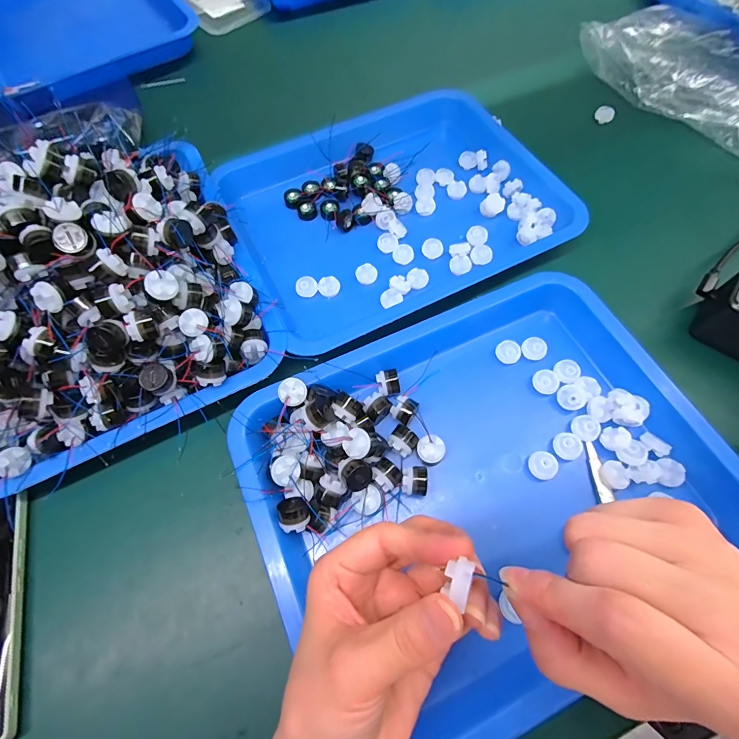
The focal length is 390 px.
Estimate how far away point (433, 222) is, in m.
0.390
